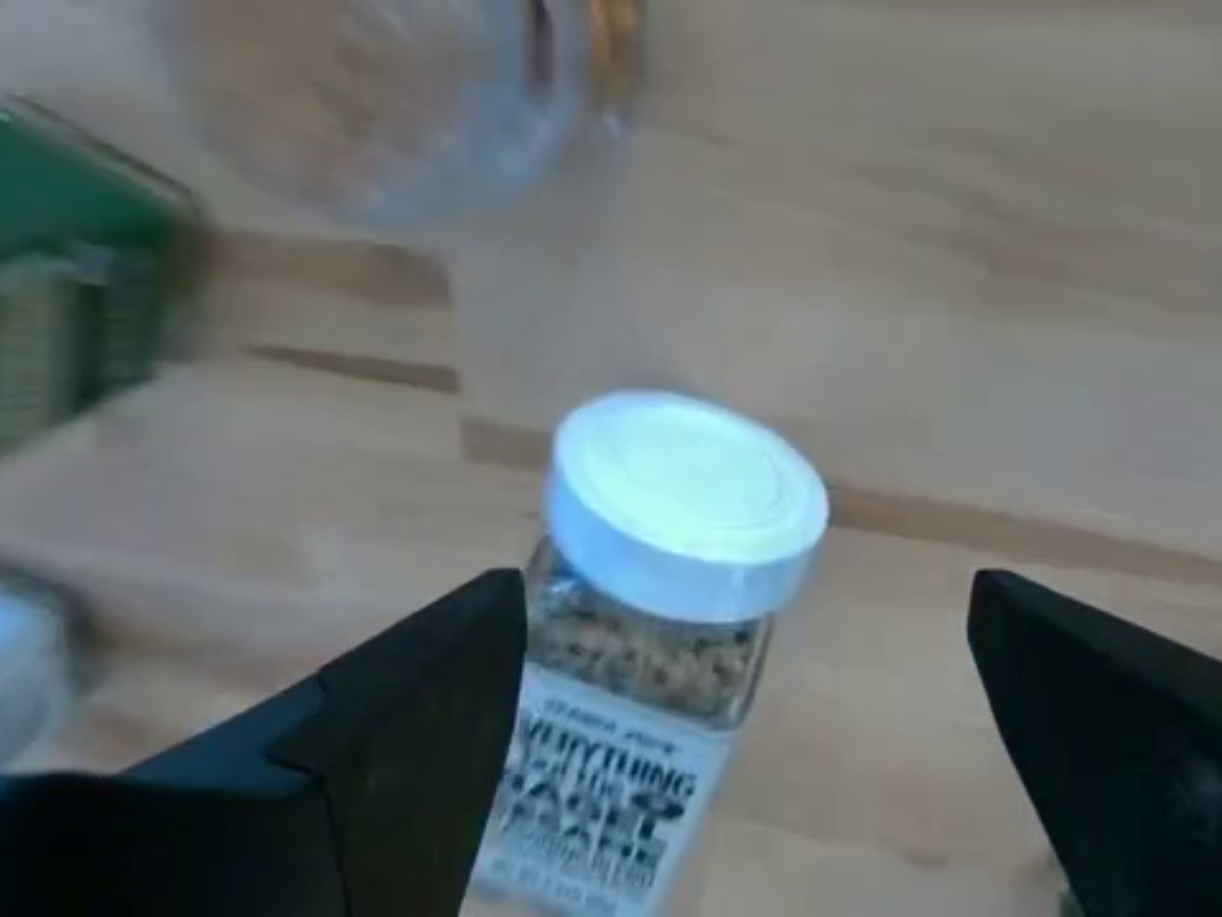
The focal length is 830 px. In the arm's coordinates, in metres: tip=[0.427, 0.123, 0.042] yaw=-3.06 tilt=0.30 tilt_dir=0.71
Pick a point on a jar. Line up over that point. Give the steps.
Jar: at (393, 105)
Spot straight below the gripper: (798, 436)
Gap right in the image ≈ -0.070 m
Gap up in the image ≈ 0.053 m
Image right, in the arm's axes = (cos(yaw), sin(yaw)) = (cos(-3.06), sin(-3.06)) = (-0.997, -0.082)
Image up, in the arm's axes = (-sin(yaw), cos(yaw)) = (0.082, -0.997)
Move = gap right × image right + gap up × image up = -0.070 × (-0.997, -0.082) + 0.053 × (0.082, -0.997) = (0.074, -0.047) m
Goal = tip + move = (0.427, 0.123) + (0.074, -0.047) = (0.501, 0.076) m
Distance to move = √(0.074² + (-0.047)²) = 0.088 m
Lined up to begin with (within 0.02 m)? 0.088 ≥ 0.02, so no
